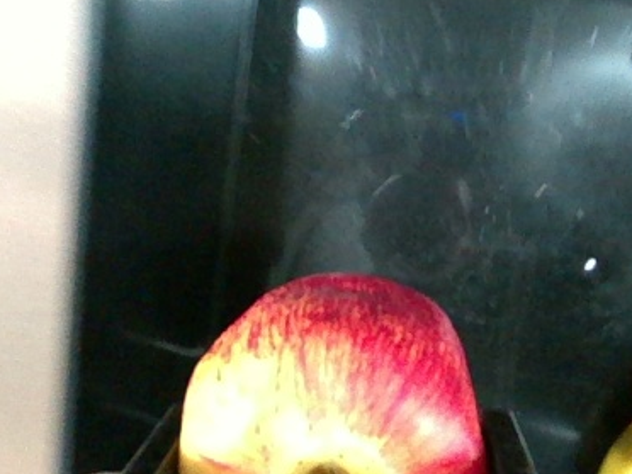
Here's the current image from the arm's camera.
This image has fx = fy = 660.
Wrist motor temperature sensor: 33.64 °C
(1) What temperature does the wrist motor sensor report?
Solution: The wrist motor sensor reports a temperature of 33.64 °C.
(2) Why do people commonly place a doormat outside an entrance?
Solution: People commonly place a doormat there so that dirt and moisture can be wiped from shoes before entering.
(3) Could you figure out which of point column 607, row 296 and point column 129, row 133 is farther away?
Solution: point column 607, row 296
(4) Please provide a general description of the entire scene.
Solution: A red and yellow apple is seen close to the camera at the bottom of the view, in front of a dark, glossy surface with scuffs and bright reflections. A pale, blurred strip runs along the left edge, and part of a yellow object appears in the lower right corner.
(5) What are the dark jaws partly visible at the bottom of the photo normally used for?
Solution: They are normally used for gripping and holding objects.
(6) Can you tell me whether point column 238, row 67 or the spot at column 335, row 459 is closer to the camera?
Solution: spot at column 335, row 459
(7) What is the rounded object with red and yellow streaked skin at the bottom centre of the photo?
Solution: It is an apple.
